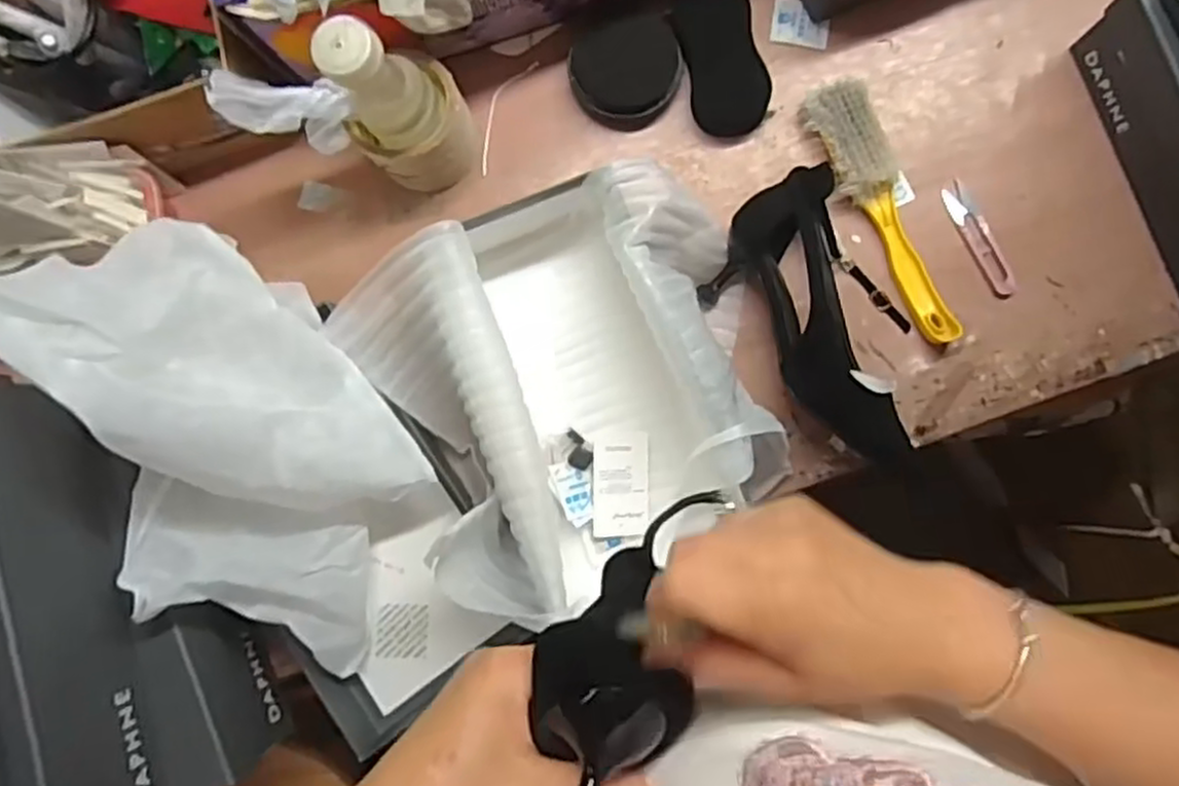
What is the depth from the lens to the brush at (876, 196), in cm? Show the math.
Edges: (824, 84), (935, 348)
Physical size across the view ≈ 23.3 cm
Size in pixels = √((935 − 824)² + (348 − 84)²) = 286 px
Focal length ≈ 760 px
Depth = focal length × physical size ÷ size in pixels = 760 × 23.3 ÷ 286 = 61.9 cm
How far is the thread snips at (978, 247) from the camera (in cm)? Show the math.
Edges: (948, 186), (1011, 297)
Physical size across the view ≈ 10.6 cm
Size in pixels = √((1011 − 948)² + (297 − 186)²) = 128 px
Depth = focal length × physical size ÷ size in pixels = 760 × 10.6 ÷ 128 = 62.9 cm
